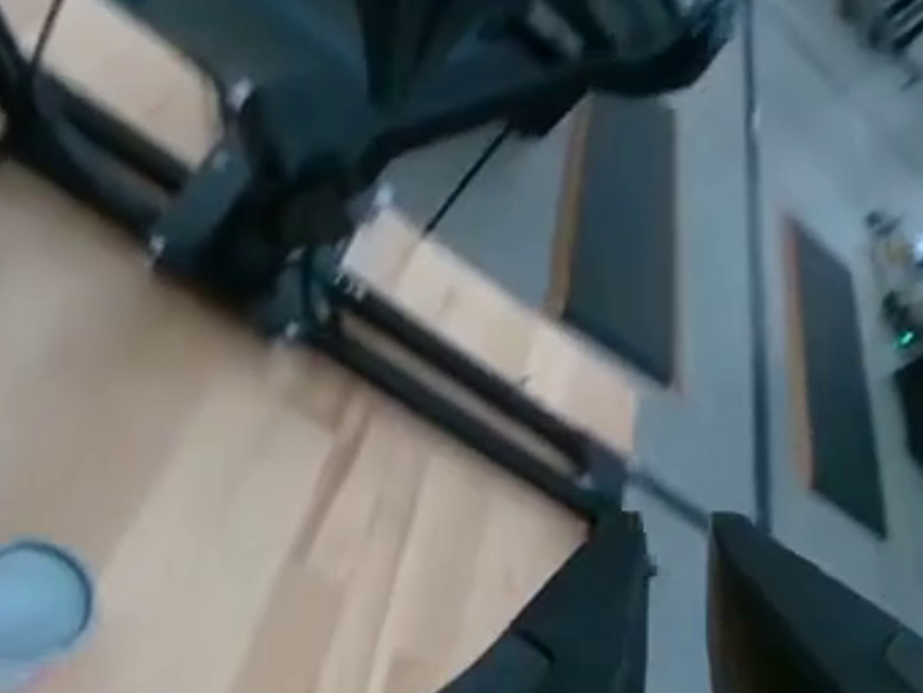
**In the approach direction, what's the distance between the fingertips and the can at (14, 618)?**
10.2 inches

**Calculate the end-effector-frame translation, excluding approach, that aligns the gripper with the can at (14, 618).**
Left 11.1 inches; down 7.3 inches

